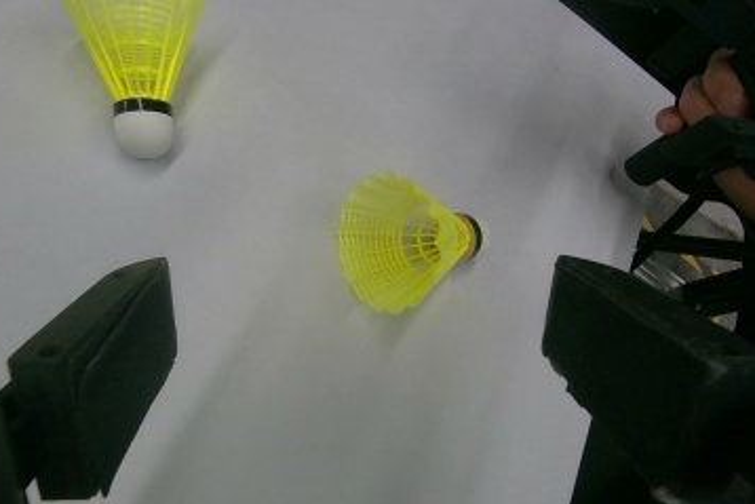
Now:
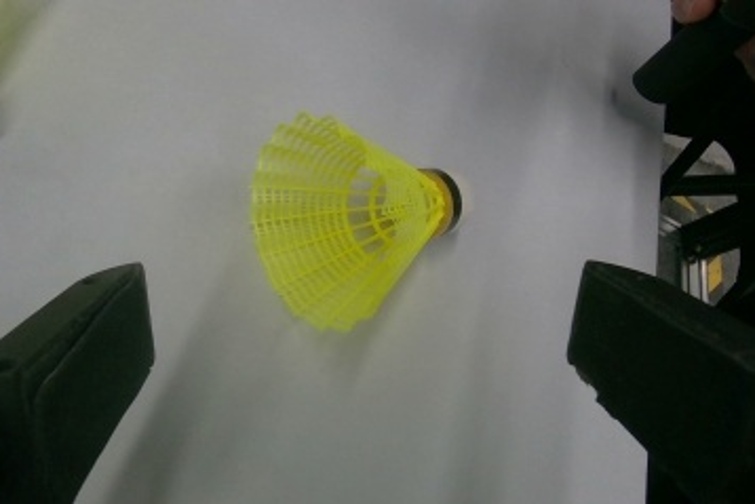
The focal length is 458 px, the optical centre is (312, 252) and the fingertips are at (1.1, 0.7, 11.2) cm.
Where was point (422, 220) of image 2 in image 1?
[454, 249]
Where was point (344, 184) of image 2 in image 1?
[403, 216]
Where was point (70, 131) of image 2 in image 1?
[225, 153]
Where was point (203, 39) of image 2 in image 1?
[314, 96]
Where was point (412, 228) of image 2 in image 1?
[447, 254]
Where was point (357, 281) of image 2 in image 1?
[404, 284]
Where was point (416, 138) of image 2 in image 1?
[456, 190]
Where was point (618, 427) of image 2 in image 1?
[585, 414]
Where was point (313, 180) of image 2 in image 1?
[383, 211]
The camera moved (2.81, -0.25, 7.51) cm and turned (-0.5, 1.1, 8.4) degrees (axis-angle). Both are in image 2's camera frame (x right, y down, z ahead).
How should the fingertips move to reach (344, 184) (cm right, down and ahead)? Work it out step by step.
Same point in image 1: (403, 216)
Lens distortion: small
With the camera's turn undone = (403, 216) rotated by (0.5, -1.1, -8.4) degrees = (387, 200)
Parallax in x = 387 − 344 = 43 px
Pixels from centre = 387 − 312 = 75 px
Depth = (focal length × move right − pixels from centre × move ahead) ÷ parallax = (458 × 2.81 − 75 × 7.51) ÷ 43 = (1286.98 − 563.25) ÷ 43 = 723.73 ÷ 43 = 16.8 cm
Right of the camera = (x − centre x) × depth ÷ focal length = (344 − 312) × 16.8 ÷ 458 = 1.2 cm
Down from the camera = (y − centre y) × depth ÷ focal length = (184 − 252) × 16.8 ÷ 458 = -2.5 cm
From the fingertips = (right, down, depth) − fingertips = (1.2, -2.5, 16.8) − (1.1, 0.7, 11.2) = (0.1, -3.2, 5.6) cm
Is that point where the fingertips would close? no
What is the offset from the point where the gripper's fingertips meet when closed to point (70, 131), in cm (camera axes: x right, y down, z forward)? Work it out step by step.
Same point in image 1: (225, 153)
Lens distortion: small
With the camera's turn undone = (225, 153) rotated by (0.5, -1.1, -8.4) degrees = (202, 163)
Parallax in x = 202 − 70 = 132 px
Pixels from centre = 202 − 312 = -110 px
Depth = (focal length × move right − pixels from centre × move ahead) ÷ parallax = (458 × 2.81 − (-110) × 7.51) ÷ 132 = (1286.98 − (-826.1)) ÷ 132 = 2113.08 ÷ 132 = 16.0 cm
Right of the camera = (x − centre x) × depth ÷ focal length = (70 − 312) × 16.0 ÷ 458 = -8.5 cm
Down from the camera = (y − centre y) × depth ÷ focal length = (131 − 252) × 16.0 ÷ 458 = -4.2 cm
From the fingertips = (right, down, depth) − fingertips = (-8.5, -4.2, 16.0) − (1.1, 0.7, 11.2) = (-9.6, -4.9, 4.8) cm
Is that point where the fingertips would close? no
